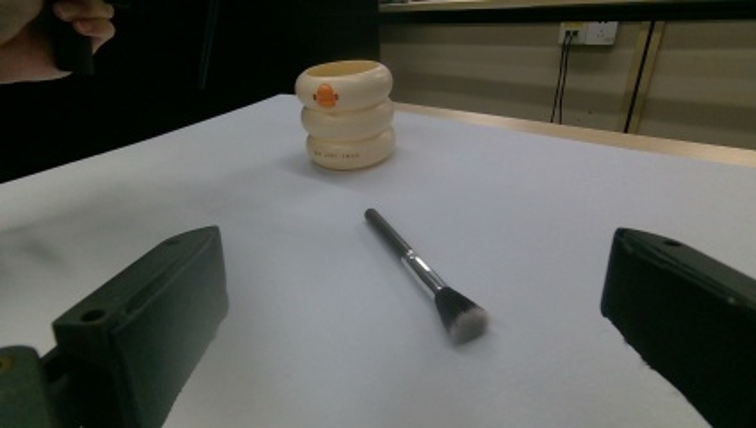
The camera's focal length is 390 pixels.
Does the cup fit in 51mm of space side to side? Write 1 for yes and 0 for no.
0

Find the distance between the cup and the camera. Answer in mm.
The cup sits about 383mm away.

